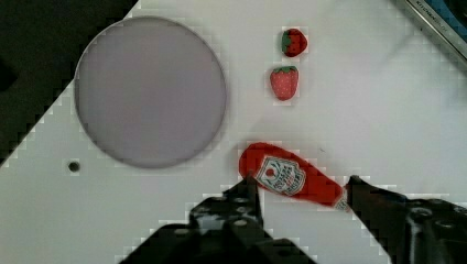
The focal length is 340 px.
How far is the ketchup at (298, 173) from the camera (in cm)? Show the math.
Real span ~ 6.2 cm
Endpoints: (288, 196), (304, 160)
Apparent span = sqrt((304 - 288)**2 + (196 - 160)**2) = 39 px
Depth = focal length * real span / apparent span = 340 * 6.2 / 39 = 54.1 cm
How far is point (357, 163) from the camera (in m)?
0.559
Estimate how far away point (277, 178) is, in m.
0.527
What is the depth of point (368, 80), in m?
0.566
